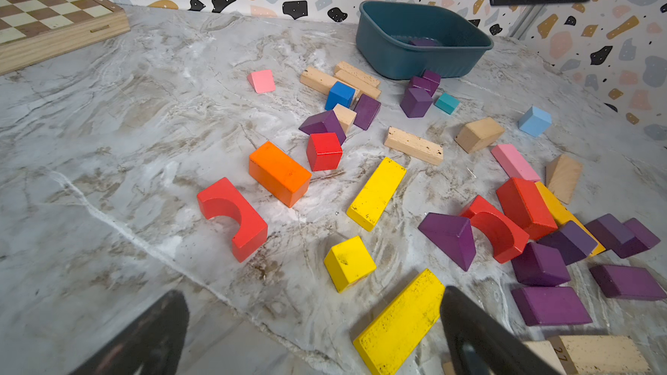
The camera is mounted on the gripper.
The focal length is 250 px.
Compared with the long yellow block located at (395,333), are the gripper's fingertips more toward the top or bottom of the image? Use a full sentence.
The gripper's fingertips are nearer the top of the image than the long yellow block located at (395,333).
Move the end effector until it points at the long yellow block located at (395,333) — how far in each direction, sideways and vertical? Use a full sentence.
Lining the jaws up with the long yellow block located at (395,333) requires a translation of 2.3 inches right and 4.0 inches down.
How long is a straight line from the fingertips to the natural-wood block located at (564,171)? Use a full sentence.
Measured from the fingertips, the natural-wood block located at (564,171) is 16.7 inches away.
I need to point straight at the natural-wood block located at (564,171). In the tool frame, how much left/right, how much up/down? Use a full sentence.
In the gripper frame, pointing the fingers straight at the natural-wood block located at (564,171) calls for a shift of 13.4 inches right and 3.4 inches down.
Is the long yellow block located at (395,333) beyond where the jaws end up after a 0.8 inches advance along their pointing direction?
Yes.
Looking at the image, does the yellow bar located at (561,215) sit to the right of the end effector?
Yes.
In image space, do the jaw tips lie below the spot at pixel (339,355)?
No.
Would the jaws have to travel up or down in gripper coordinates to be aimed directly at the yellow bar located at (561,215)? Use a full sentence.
To aim directly at the yellow bar located at (561,215), the end effector must shift, in its own frame, down.
